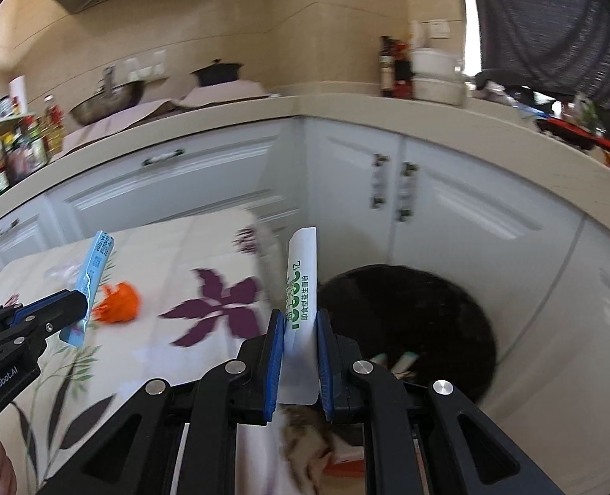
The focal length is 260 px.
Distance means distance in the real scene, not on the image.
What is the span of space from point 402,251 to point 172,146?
626 millimetres

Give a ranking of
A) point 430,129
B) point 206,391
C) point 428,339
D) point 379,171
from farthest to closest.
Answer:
point 379,171
point 428,339
point 430,129
point 206,391

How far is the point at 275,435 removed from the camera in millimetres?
156

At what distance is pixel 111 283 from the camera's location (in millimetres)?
286

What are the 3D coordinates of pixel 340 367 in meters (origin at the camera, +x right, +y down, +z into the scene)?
(0.012, 0.039, 0.079)

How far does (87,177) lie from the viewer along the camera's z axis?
501mm

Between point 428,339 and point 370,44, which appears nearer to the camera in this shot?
point 428,339

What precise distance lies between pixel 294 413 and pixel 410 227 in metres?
0.39

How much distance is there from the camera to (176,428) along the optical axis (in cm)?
5.7

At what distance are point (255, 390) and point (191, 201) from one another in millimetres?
725

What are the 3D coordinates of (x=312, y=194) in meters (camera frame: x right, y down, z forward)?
(0.024, -0.174, 0.839)

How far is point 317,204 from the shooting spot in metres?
0.82

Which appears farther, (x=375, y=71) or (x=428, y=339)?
(x=375, y=71)

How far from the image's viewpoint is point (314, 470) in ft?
1.39

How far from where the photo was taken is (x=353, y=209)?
64.9 centimetres

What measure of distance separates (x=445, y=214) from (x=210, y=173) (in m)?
0.60

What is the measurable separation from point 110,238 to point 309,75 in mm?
886

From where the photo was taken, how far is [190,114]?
1.840ft

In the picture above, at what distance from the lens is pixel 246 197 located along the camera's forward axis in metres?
0.78

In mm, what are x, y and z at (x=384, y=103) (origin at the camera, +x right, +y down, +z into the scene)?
(142, -257, 397)

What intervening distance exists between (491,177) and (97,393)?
0.53 m

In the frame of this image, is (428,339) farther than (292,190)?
No

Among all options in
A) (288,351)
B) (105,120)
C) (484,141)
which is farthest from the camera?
(105,120)
